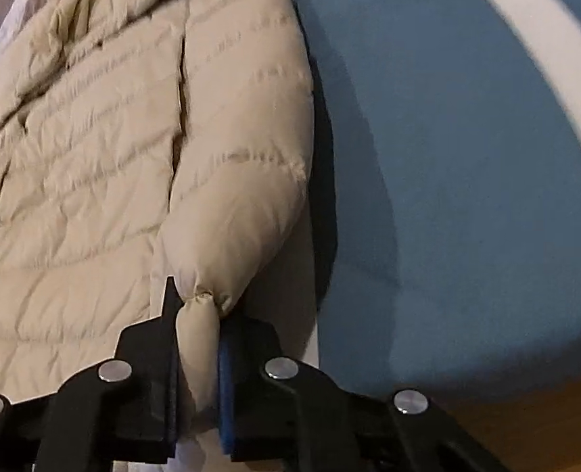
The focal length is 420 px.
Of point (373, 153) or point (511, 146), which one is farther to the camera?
point (373, 153)

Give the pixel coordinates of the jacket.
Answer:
(97,164)

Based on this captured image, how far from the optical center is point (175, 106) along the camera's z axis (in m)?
0.183

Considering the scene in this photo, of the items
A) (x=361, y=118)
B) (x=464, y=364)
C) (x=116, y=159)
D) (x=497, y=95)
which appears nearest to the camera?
(x=464, y=364)

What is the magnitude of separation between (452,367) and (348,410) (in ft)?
0.173

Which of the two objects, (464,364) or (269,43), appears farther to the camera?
(269,43)

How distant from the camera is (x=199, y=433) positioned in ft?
0.304

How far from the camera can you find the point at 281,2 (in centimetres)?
18.7

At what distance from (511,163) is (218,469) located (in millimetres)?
124

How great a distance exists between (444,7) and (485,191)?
9.4cm

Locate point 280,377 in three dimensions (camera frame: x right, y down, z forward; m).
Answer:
(-0.001, 0.028, 0.079)

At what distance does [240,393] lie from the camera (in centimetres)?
7.7

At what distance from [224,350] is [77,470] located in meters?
0.044

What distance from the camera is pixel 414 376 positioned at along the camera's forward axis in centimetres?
11.4

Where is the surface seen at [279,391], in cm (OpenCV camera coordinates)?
(-0.1, 3.1, 7.9)

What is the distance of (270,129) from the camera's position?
0.454 feet

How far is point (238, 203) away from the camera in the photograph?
0.117 m

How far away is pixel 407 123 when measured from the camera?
14.9cm
